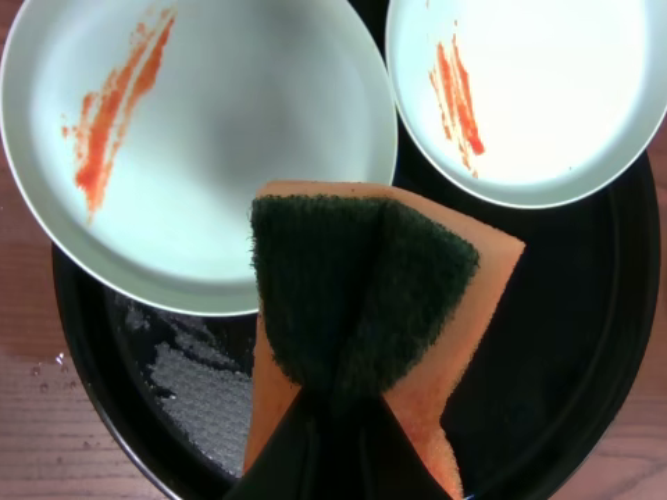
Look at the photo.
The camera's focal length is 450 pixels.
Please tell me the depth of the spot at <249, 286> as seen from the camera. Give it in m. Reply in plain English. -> 0.238 meters.
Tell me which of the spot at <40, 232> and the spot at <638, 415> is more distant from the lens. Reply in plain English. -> The spot at <638, 415>.
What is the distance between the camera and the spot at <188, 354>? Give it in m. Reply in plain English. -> Roughly 0.242 meters.
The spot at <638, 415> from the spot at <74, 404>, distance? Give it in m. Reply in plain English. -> About 0.369 meters.
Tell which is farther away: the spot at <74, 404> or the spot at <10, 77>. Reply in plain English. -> the spot at <74, 404>
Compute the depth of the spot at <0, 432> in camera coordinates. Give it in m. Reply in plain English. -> Around 0.224 meters.
